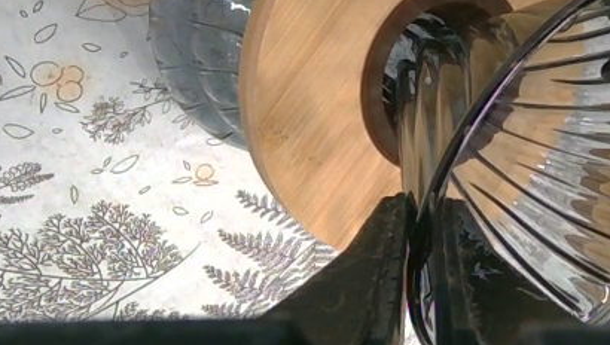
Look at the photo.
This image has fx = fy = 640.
- Please tell me the depth of the surface at (214,240) as seen from the camera. (in millimeters)
- Somewhere near 302 mm.
- Guess how far the surface at (435,45) is from the lens. (in millimeters)
- Maybe 181 mm.
- Estimate the distance from the camera to the surface at (485,153). (in millimeters)
- I'd say 192 mm.
- Estimate the depth separation of the surface at (67,204) relative to the surface at (2,339). (in millimeters)
- 231 mm farther.
- The surface at (430,119) vs the surface at (372,263): how much deeper into the scene is the first in millimeters?
- I'd say 49 mm.
- How far from the surface at (485,153) is the surface at (67,204) in millimeters?
- Around 163 mm, point to point.
- Roughly how far is the surface at (372,263) from the surface at (430,119) in the actual scene in millimeters?
- About 59 mm.
